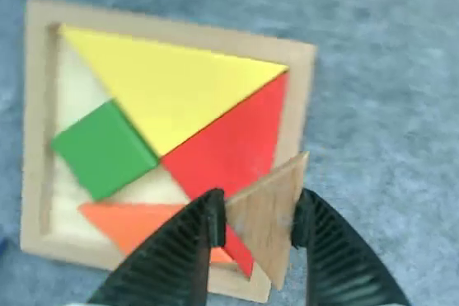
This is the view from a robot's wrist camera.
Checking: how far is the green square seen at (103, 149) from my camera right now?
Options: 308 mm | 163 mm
163 mm
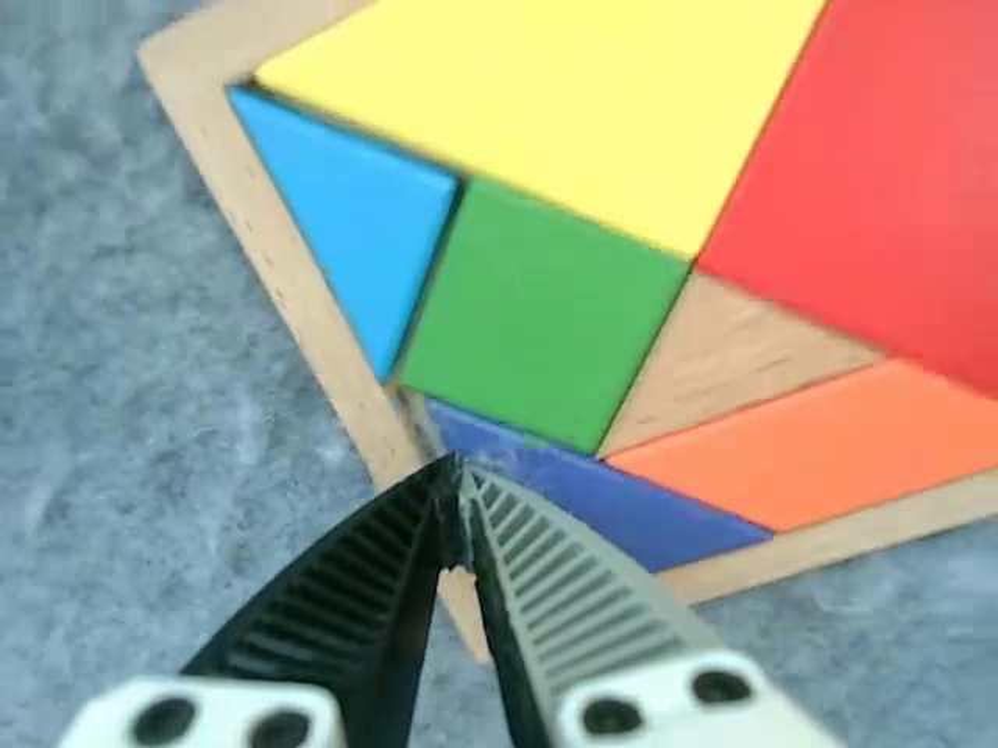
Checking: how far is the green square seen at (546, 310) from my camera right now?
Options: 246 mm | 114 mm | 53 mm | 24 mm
114 mm
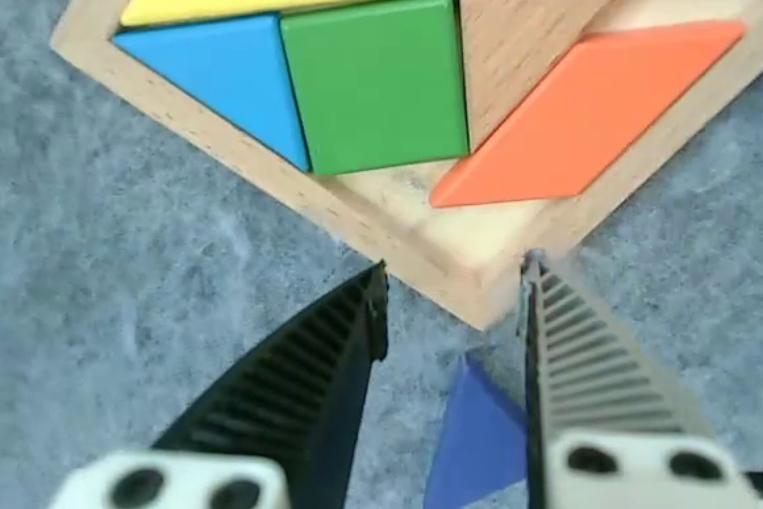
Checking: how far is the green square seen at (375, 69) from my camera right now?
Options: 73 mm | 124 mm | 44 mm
124 mm
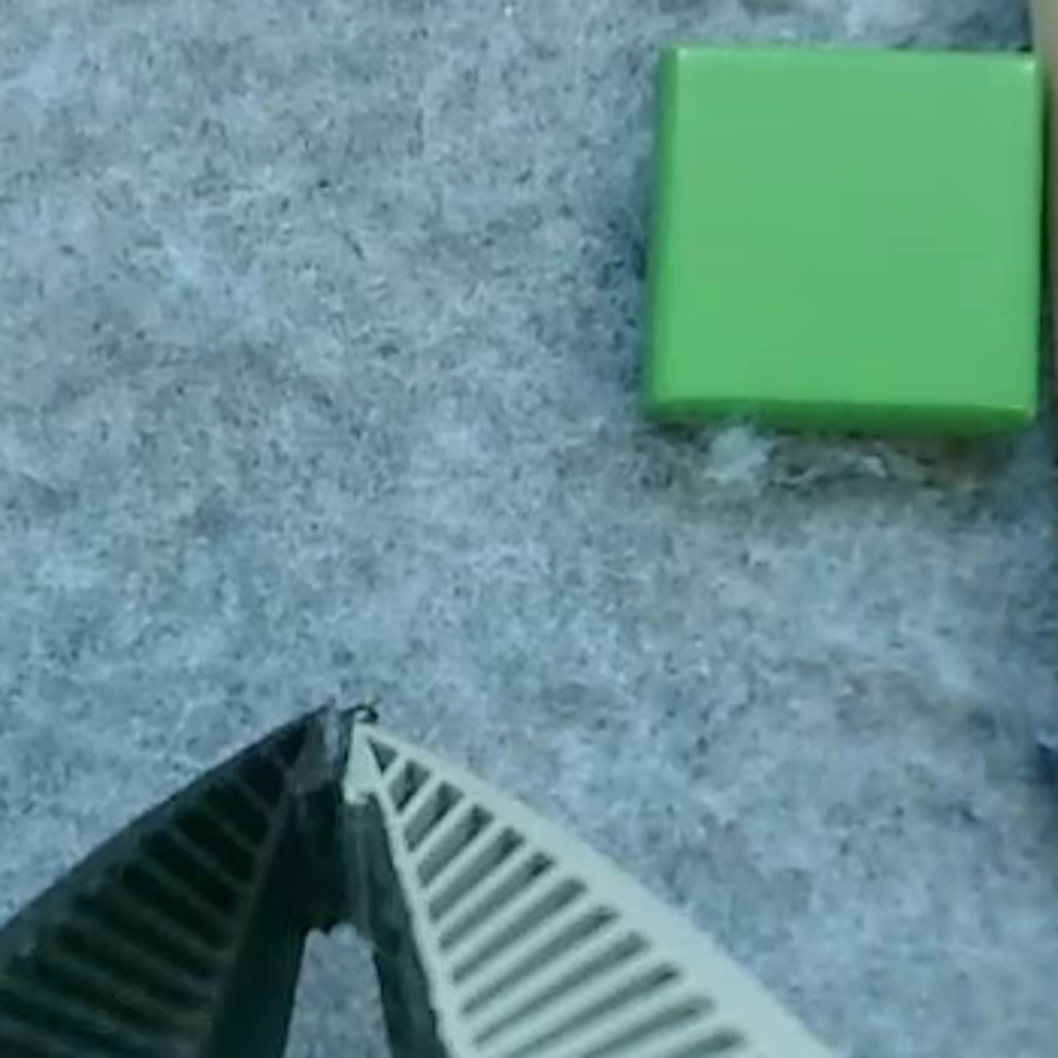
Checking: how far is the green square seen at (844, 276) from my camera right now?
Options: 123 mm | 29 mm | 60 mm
123 mm
